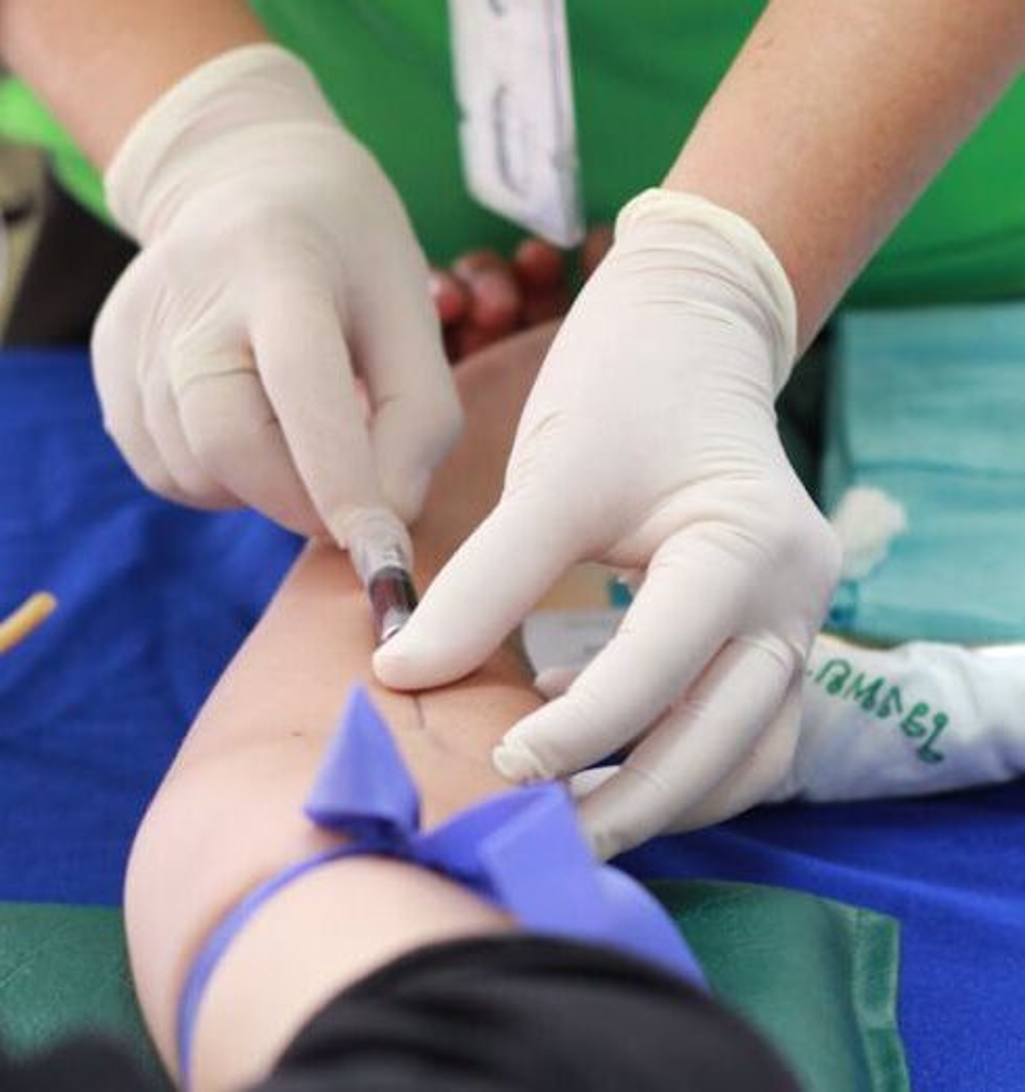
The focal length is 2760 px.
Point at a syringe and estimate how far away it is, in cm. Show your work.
Pixel: (383, 567)
Edge pixels: (371, 509), (396, 632)
Size in the image = √((396 - 371)² + (632 - 509)²) = 126 px
Real size ≈ 3.5 cm
Depth = focal length × real size / size in the image = 2760 × 3.5 / 126 = 76.7 cm
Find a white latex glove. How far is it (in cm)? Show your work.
Pixel: (657, 511)
Edge pixels: (620, 850), (689, 197)
Size in the image = √((689 - 620)² + (850 - 197)²) = 657 px
Real size ≈ 17.1 cm
Depth = focal length × real size / size in the image = 2760 × 17.1 / 657 = 71.8 cm
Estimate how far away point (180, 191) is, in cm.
86.8
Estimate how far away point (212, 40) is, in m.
0.899
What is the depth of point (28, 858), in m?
0.786
